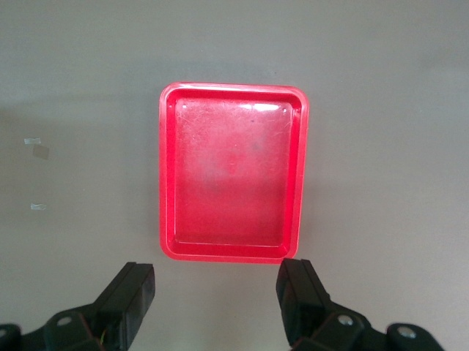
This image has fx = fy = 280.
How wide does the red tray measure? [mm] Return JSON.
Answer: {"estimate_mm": 262}
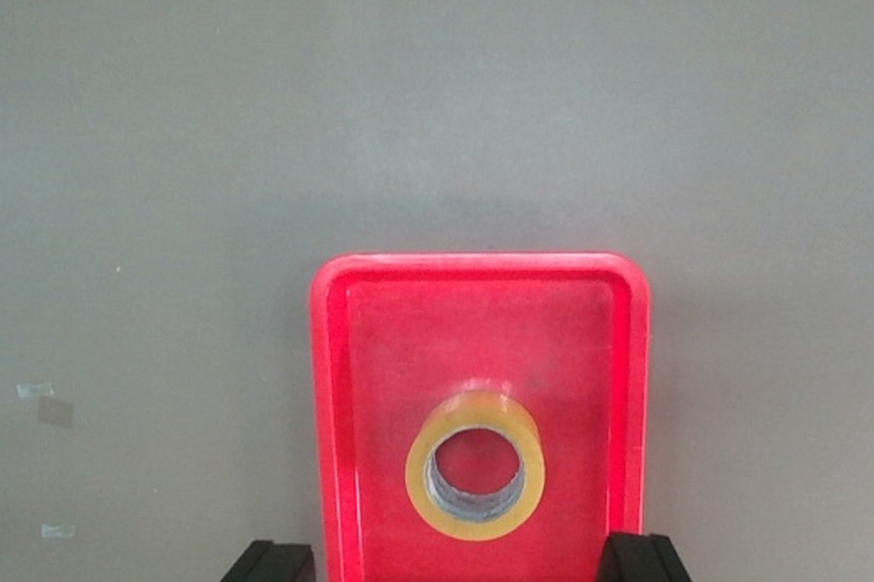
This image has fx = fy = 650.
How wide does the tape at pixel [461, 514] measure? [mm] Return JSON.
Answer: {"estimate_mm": 108}
